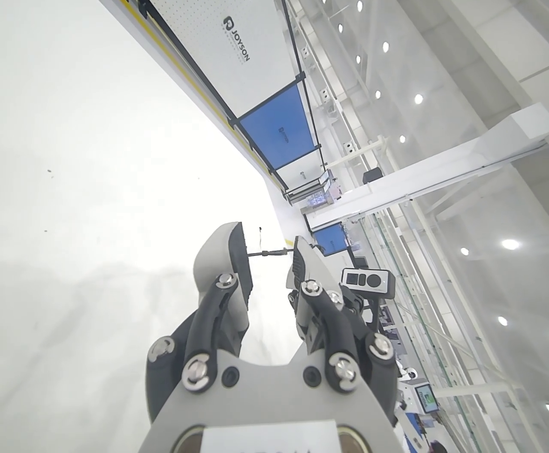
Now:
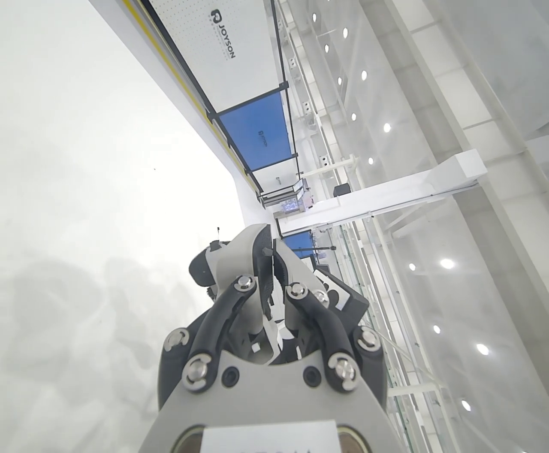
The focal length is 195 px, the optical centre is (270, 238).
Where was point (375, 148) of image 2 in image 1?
[406, 124]
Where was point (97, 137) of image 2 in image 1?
[148, 153]
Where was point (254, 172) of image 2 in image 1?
[277, 170]
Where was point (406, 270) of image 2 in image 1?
[458, 255]
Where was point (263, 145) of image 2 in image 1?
[284, 142]
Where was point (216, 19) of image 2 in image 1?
[228, 26]
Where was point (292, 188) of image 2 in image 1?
[318, 180]
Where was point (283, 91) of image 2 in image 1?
[300, 82]
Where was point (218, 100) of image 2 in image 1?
[237, 105]
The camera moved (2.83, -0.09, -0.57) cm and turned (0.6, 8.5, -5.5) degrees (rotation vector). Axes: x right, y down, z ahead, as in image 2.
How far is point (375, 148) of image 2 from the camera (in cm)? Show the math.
Match in image 1: (406, 124)
Lens distortion: small
Without the rotation = (406, 124) rotated by (-0.6, -8.5, 5.5) degrees = (375, 147)
Parallax in y = 147 - 148 = -1 px, too small to triangulate
Estimated depth ≈ 400.6 cm
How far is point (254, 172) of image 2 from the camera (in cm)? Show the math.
Match in image 1: (277, 170)
Lens distortion: small
Without the rotation = (277, 170) rotated by (-0.6, -8.5, 5.5) degrees = (254, 172)
Parallax in x = 254 - 254 = 0 px, too small to triangulate
Estimated depth ≈ 354.8 cm
